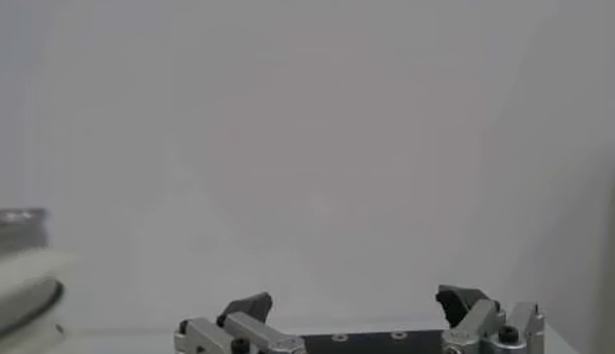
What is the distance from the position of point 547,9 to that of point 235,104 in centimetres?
43.1

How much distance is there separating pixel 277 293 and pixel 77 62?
1.419ft

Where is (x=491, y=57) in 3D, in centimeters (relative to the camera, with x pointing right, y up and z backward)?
(24.5, 15.8, -53.5)

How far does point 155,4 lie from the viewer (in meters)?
0.580

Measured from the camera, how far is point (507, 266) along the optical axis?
22.08 inches

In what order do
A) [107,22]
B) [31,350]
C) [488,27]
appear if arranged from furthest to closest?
[107,22] → [488,27] → [31,350]

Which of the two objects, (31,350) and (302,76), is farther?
(302,76)

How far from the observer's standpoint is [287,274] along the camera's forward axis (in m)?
0.596

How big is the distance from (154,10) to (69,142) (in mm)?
223

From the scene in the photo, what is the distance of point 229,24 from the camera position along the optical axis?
568 mm

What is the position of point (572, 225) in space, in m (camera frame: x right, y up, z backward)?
(0.374, -0.068, -0.545)

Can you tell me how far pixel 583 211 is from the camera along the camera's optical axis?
0.542m

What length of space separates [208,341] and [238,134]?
0.443m

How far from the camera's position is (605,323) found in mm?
551

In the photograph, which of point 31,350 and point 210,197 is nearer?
point 31,350

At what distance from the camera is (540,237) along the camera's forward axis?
0.552m

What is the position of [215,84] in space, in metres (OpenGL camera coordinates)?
(-0.124, 0.125, -0.578)

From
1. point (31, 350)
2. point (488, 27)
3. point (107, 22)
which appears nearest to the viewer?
point (31, 350)

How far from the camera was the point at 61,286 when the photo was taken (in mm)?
368

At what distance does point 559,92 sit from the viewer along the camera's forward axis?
1.737 ft

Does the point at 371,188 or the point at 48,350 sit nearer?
the point at 48,350

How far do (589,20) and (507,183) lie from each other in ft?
0.765

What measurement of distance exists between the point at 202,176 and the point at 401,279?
323mm
